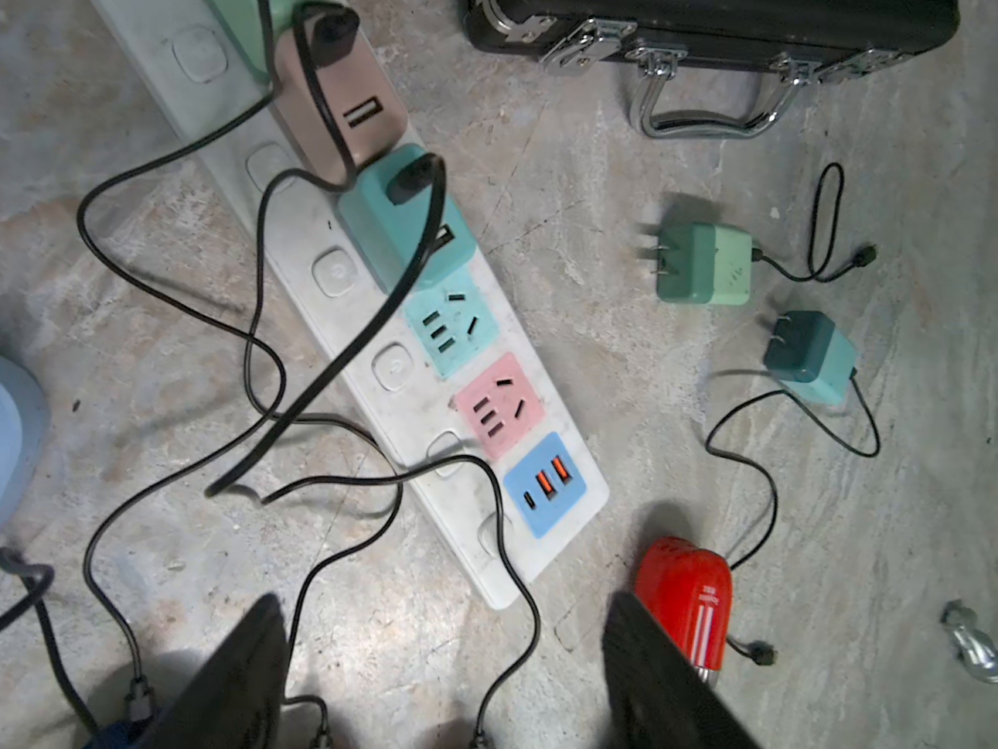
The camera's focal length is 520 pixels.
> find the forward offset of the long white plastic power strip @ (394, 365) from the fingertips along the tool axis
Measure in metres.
0.115 metres more.
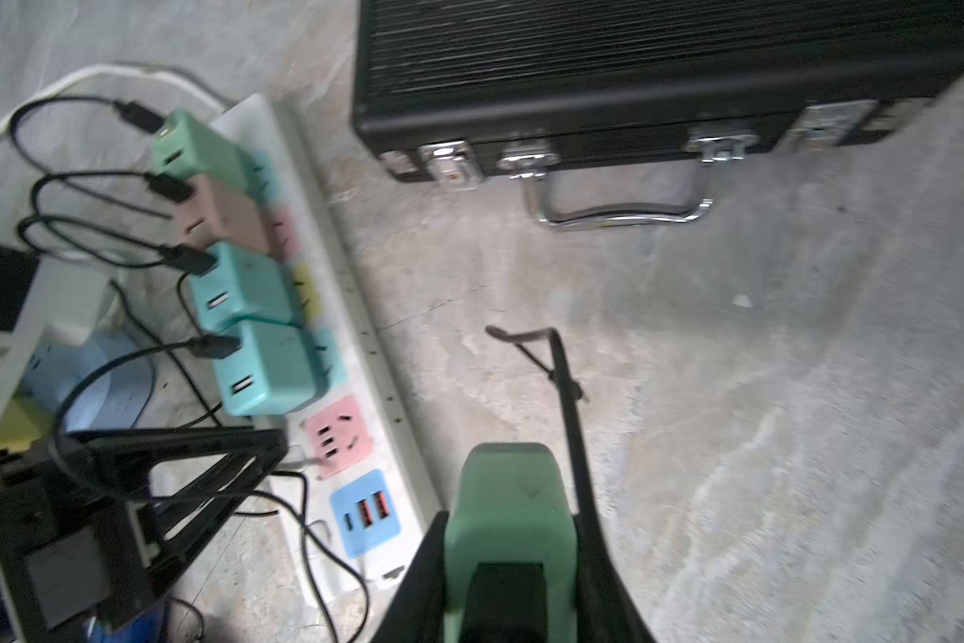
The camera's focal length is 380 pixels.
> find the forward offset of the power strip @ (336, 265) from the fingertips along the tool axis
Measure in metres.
0.167 metres more.
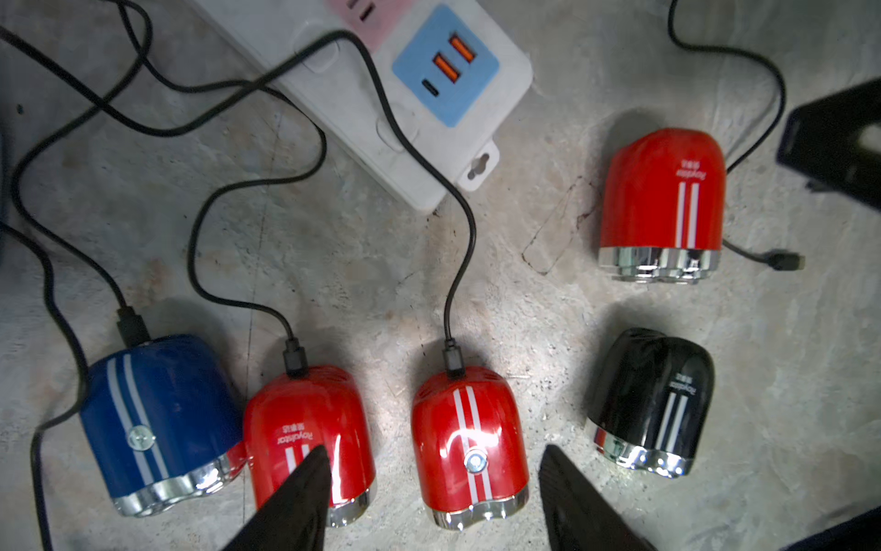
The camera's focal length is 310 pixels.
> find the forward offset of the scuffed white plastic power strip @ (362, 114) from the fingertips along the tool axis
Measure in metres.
0.082 metres more.
